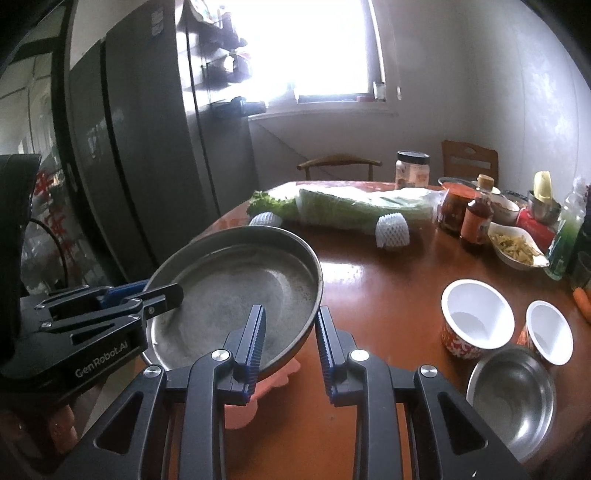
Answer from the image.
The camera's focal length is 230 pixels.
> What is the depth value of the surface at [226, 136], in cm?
around 98.7 centimeters
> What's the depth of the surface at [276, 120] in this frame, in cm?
around 123.0 centimeters
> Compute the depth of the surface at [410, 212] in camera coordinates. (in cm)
around 38.4 centimeters
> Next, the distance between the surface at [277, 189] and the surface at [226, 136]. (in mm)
around 521 millimeters
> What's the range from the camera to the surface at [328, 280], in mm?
around 348 millimeters
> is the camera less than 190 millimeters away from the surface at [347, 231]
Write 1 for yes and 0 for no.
0
